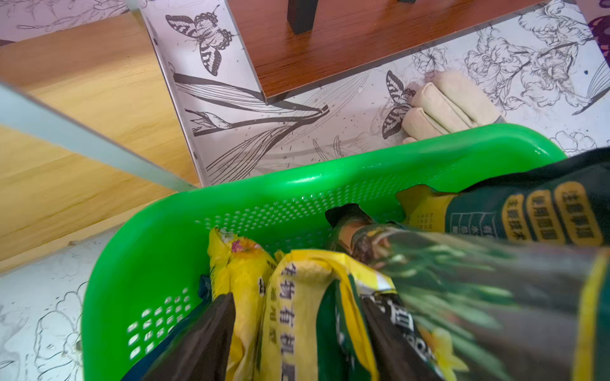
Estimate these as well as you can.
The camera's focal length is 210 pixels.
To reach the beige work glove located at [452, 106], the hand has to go right.
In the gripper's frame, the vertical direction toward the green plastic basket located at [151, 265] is down.
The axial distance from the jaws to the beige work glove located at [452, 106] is 220 millimeters.
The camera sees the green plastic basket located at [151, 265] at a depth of 152 millimeters.
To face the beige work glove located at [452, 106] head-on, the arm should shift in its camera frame up.
